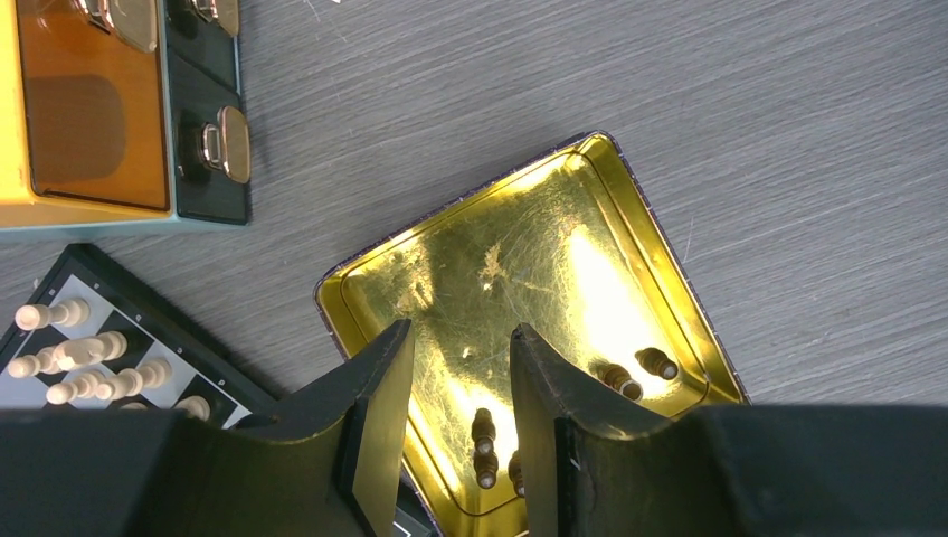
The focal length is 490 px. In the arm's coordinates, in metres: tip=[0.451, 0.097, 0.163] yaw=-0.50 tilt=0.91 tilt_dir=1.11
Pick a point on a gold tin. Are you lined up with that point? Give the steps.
Gold tin: at (544, 252)
Spot straight below the gripper: (474, 311)
Offset right in the image: about 0.042 m
Offset up in the image: about 0.036 m
Image right, in the arm's axes = (cos(yaw), sin(yaw)) = (cos(-0.50), sin(-0.50)) = (0.878, -0.479)
Image up, in the arm's axes = (-sin(yaw), cos(yaw)) = (0.479, 0.878)
Move = offset right * image right + offset up * image up = 0.042 * (0.878, -0.479) + 0.036 * (0.479, 0.878) = (0.054, 0.011) m
Goal = tip + move = (0.451, 0.097) + (0.054, 0.011) = (0.505, 0.108) m
Distance to move = sqrt(0.054^2 + 0.011^2) = 0.055 m
Lined up (within 0.02 m)? 0.055 >= 0.02, so no
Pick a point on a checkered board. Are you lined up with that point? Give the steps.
Checkered board: at (87, 276)
Spot straight below the gripper: (474, 311)
Offset right in the image: about -0.230 m
Offset up in the image: about 0.021 m
Image right, in the arm's axes = (cos(yaw), sin(yaw)) = (cos(-0.50), sin(-0.50)) = (0.878, -0.479)
Image up, in the arm's axes = (-sin(yaw), cos(yaw)) = (0.479, 0.878)
Move = offset right * image right + offset up * image up = -0.230 * (0.878, -0.479) + 0.021 * (0.479, 0.878) = (-0.192, 0.129) m
Goal = tip + move = (0.451, 0.097) + (-0.192, 0.129) = (0.259, 0.226) m
Distance to move = sqrt((-0.192)^2 + 0.129^2) = 0.231 m
Lined up (within 0.02 m)? 0.231 >= 0.02, so no
